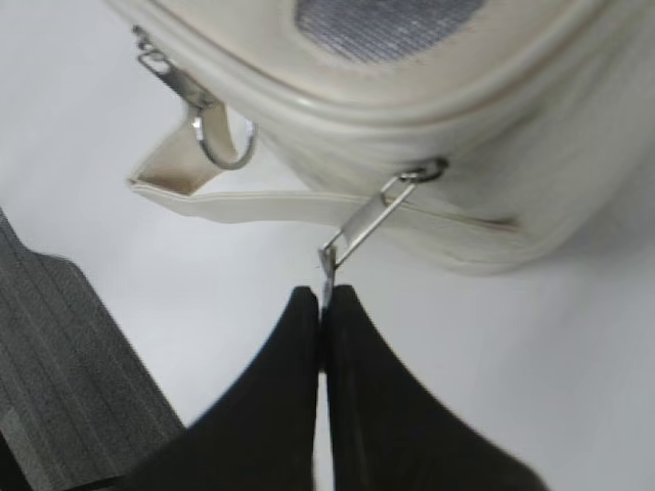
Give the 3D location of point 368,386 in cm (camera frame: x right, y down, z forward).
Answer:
(0.6, 2.5, 7.9)

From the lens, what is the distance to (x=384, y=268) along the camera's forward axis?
23.0cm

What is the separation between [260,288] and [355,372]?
17.5cm

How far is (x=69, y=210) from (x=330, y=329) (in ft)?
0.924

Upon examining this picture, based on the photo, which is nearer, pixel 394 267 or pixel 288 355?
pixel 288 355

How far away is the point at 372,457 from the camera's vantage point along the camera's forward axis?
0.197 ft

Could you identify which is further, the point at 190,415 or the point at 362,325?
the point at 190,415

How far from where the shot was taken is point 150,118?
315 millimetres

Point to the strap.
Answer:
(256, 201)

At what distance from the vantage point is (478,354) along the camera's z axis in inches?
8.06

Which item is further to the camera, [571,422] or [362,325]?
[571,422]

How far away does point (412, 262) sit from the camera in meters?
0.224

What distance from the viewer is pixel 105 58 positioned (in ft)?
1.144

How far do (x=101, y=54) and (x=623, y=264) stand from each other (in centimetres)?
34.0

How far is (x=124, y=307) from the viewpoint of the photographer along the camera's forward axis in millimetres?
286

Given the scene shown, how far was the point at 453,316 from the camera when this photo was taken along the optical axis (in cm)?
21.3

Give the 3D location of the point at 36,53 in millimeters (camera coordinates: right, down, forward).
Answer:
(-222, -131, 384)

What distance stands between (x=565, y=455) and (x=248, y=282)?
0.513ft
